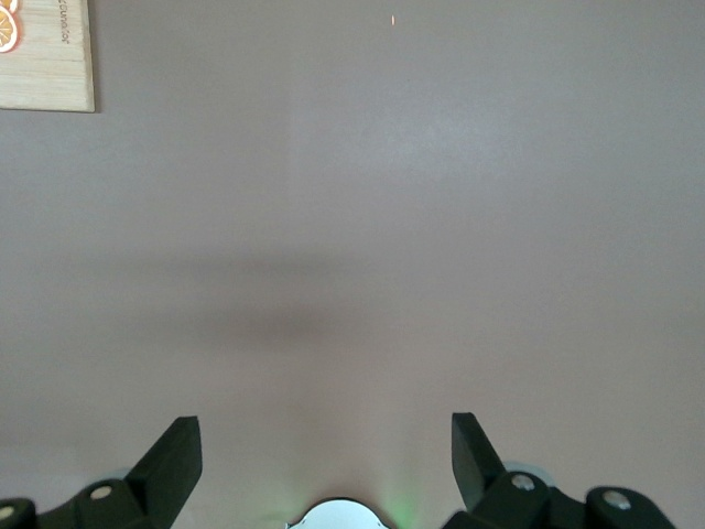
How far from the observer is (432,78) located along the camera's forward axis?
58.4cm

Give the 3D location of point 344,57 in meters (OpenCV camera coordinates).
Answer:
(-0.015, -0.285, 0.580)

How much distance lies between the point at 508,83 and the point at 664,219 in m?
0.305

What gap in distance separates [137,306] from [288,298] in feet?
0.764

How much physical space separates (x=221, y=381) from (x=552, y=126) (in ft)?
2.038

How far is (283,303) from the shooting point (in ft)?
2.119

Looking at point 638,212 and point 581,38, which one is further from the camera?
point 638,212

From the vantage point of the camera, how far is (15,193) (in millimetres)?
617

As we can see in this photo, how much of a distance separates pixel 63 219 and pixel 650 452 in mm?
984

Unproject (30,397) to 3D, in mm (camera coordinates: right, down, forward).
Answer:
(-522, 211, 678)

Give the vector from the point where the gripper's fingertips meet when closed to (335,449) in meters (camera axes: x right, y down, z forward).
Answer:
(-0.021, 0.237, 0.527)

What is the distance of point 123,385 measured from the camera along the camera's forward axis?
26.51 inches

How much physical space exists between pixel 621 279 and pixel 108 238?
2.520 feet

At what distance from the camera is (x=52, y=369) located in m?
0.669

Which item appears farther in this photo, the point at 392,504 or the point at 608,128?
the point at 392,504

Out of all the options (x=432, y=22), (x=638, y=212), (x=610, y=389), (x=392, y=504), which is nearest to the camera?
(x=432, y=22)

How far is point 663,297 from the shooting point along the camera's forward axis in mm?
637

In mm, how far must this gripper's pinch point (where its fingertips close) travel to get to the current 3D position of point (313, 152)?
495

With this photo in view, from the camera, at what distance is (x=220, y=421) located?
683 millimetres

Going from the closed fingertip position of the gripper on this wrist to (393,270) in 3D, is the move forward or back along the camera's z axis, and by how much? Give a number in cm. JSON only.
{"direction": "forward", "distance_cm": 47.1}

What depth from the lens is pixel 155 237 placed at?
2.062 ft

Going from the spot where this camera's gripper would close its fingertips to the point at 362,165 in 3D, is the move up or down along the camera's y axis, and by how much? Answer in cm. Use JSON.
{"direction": "up", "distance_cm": 20.2}

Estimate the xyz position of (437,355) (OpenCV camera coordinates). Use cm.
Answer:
(12.8, 13.8, 65.9)

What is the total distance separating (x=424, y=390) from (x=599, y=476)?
0.330 meters

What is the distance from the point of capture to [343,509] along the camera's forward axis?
694mm

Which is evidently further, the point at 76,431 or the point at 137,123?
the point at 76,431

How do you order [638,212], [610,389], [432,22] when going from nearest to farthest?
1. [432,22]
2. [638,212]
3. [610,389]
